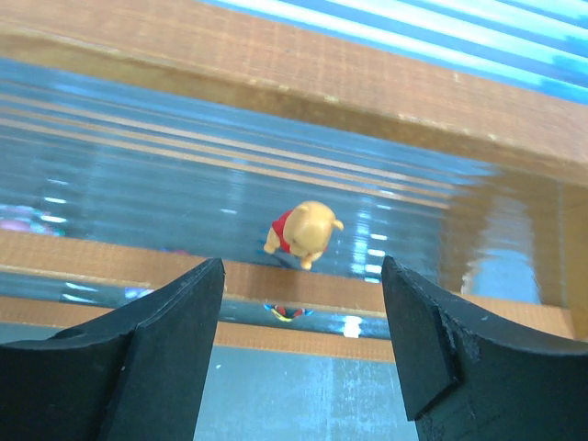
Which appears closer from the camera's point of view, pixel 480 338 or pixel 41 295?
pixel 480 338

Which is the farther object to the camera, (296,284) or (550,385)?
(296,284)

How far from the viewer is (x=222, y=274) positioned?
0.153 m

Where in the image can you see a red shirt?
(282, 226)

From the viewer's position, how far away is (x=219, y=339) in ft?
1.022

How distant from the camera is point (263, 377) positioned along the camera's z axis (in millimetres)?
335

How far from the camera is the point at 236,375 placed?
13.01 inches

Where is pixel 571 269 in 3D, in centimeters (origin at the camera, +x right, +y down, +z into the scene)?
(18.5, 3.3, 24.0)

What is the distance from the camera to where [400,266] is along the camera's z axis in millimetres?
130

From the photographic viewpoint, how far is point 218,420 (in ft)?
1.049

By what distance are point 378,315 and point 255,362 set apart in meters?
0.182

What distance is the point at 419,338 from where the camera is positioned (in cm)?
10.1

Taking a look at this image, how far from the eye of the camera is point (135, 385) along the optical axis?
7.5 centimetres

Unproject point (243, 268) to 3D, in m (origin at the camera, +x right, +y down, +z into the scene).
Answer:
(-0.030, 0.026, 0.195)

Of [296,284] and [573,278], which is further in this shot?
[573,278]

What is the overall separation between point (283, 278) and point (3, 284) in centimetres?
25.3

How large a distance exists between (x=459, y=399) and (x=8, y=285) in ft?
1.144

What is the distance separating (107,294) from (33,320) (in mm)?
55
